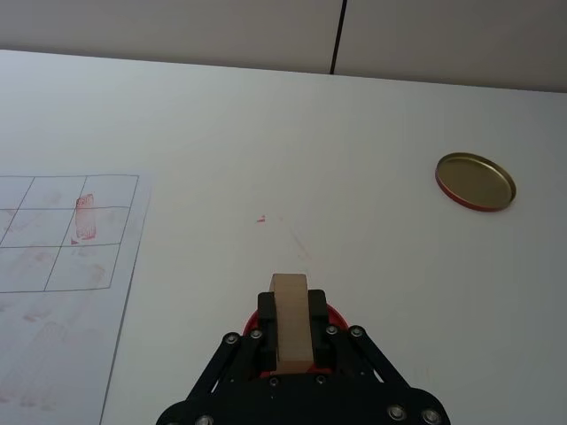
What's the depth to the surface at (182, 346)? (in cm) 20.9 cm.
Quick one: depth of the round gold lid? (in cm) 31.3 cm.
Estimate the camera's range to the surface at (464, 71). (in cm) 40.4 cm.
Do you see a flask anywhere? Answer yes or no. No.
